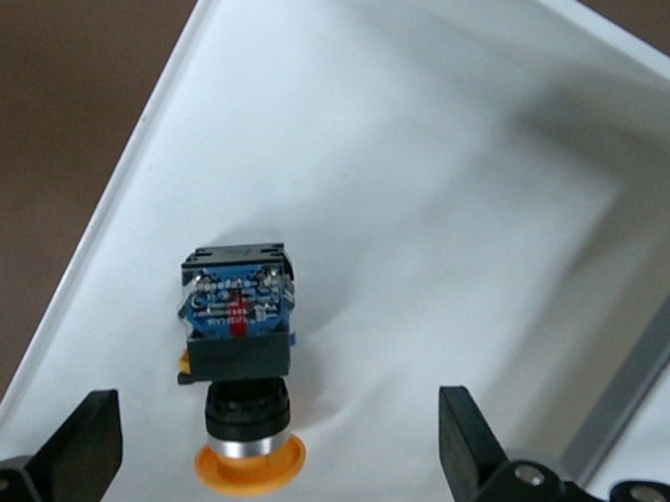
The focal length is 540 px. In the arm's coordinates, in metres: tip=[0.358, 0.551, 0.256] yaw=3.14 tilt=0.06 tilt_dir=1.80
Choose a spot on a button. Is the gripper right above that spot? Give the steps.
Button: pixel (237, 344)
Going straight down, the gripper lands at: (281, 377)
Gap right in the picture: about -0.014 m
Gap up in the picture: about 0.012 m
Picture right, in the arm's axes = (cos(yaw), sin(yaw)) = (cos(3.14), sin(3.14)) = (-1.000, 0.002)
Picture up, in the arm's axes = (-sin(yaw), cos(yaw)) = (-0.002, -1.000)
Move = gap right * picture right + gap up * picture up = -0.014 * (-1.000, 0.002) + 0.012 * (-0.002, -1.000) = (0.014, -0.012) m
Target = tip + move = (0.358, 0.551) + (0.014, -0.012) = (0.372, 0.539) m
Distance to move = sqrt(0.014^2 + (-0.012)^2) = 0.018 m
Lined up (within 0.02 m)? 0.018 < 0.02, so yes
